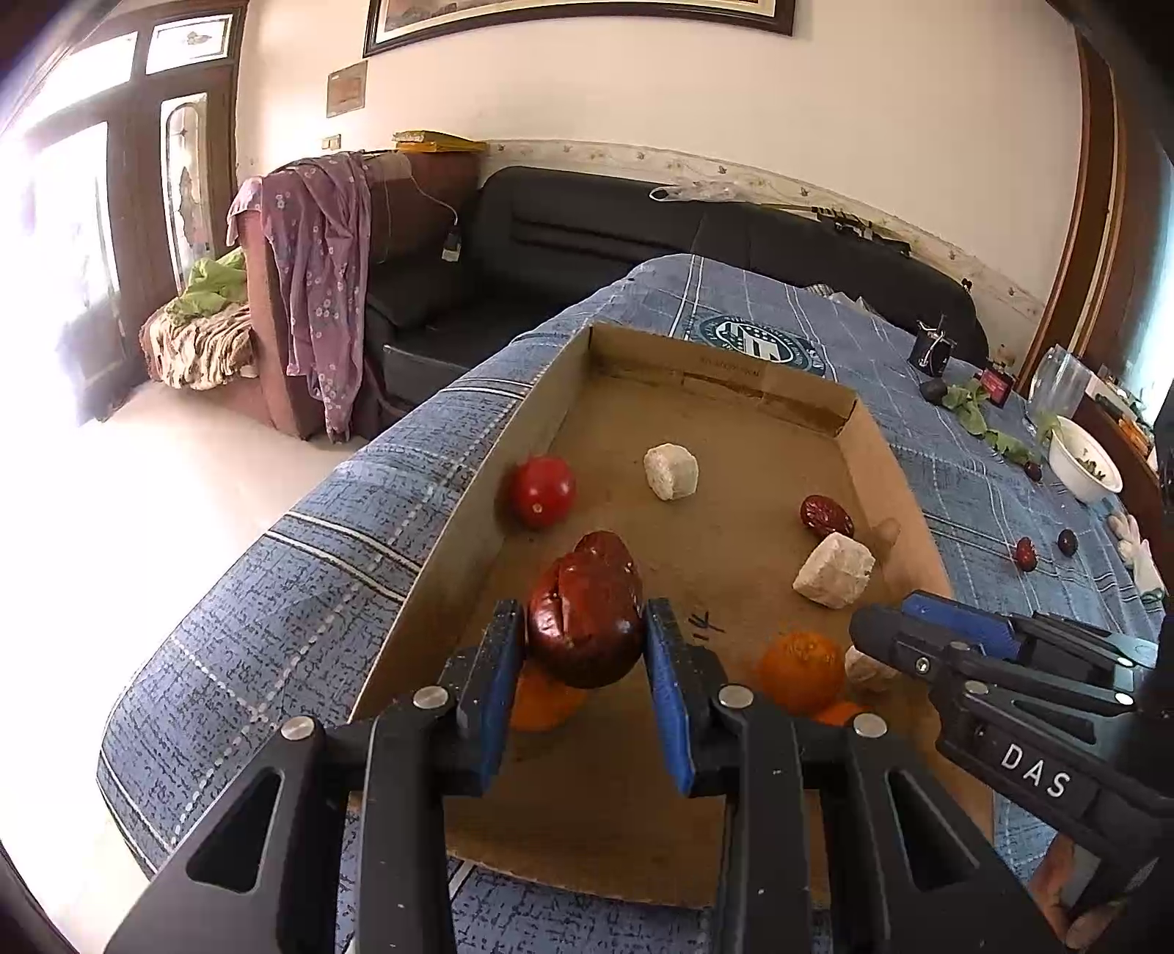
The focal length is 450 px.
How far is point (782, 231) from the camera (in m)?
1.118
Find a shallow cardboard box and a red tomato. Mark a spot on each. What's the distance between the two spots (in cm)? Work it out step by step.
Shallow cardboard box: at (585, 809), depth ≈ 11.3 cm
Red tomato: at (544, 481), depth ≈ 18.6 cm
Difference across the image ≈ 10.3 cm
Depth difference = 18.6 − 11.3 = 7.3 cm
Straight-line distance = √(difference across the image² + depth difference²) = √(10.3² + 7.3²) = 12.6 cm
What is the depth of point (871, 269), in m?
1.058
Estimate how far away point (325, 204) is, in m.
0.915
